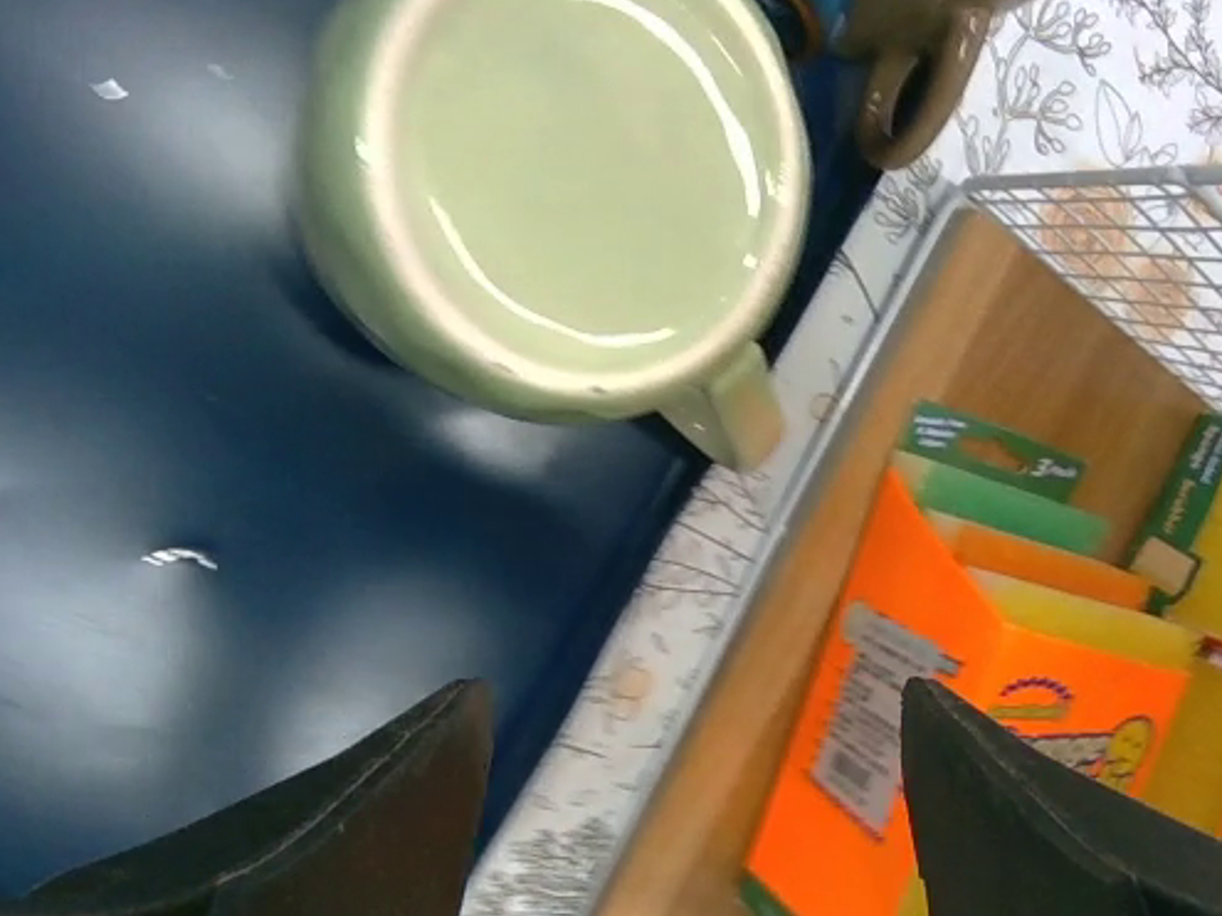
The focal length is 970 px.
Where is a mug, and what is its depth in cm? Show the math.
Pixel: (556, 196)
Opposite edges: (299, 168), (804, 227)
Span in the image = √((804 - 299)² + (227 - 168)²) = 508 px
Physical span ≈ 8.1 cm
Distance from the camera = focal length · physical span / span in the image = 970 · 8.1 / 508 = 15.5 cm
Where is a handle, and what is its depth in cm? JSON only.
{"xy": [944, 67], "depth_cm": 21.8}
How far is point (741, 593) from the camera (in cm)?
28.5
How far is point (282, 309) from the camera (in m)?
0.216
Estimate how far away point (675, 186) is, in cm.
15.5
